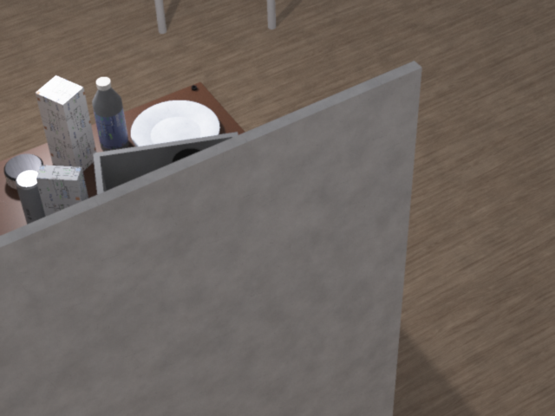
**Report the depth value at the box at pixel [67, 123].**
2.27 metres

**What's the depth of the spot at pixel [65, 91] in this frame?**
2.26 metres

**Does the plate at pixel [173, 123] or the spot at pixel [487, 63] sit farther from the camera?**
The spot at pixel [487, 63]

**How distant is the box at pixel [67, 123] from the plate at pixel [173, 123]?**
0.29 metres

